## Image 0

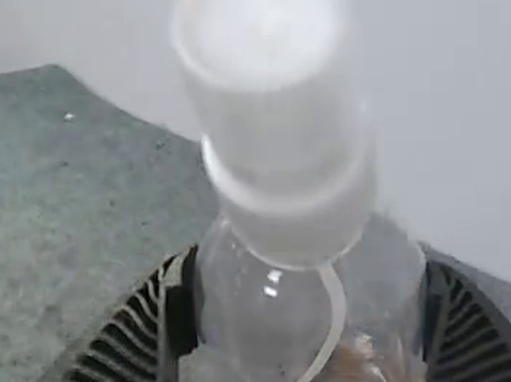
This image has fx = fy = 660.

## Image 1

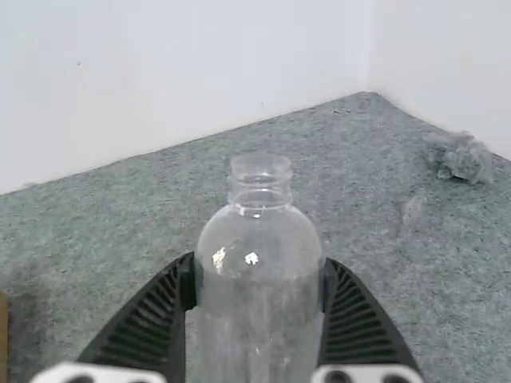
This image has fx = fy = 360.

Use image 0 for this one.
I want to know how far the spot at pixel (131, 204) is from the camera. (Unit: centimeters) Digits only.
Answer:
53.2
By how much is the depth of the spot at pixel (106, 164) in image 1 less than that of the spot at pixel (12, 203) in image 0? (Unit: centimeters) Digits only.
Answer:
8.6
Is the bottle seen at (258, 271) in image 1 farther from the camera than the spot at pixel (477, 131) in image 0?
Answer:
nope
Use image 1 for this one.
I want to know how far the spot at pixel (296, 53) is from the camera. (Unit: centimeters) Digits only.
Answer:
47.6
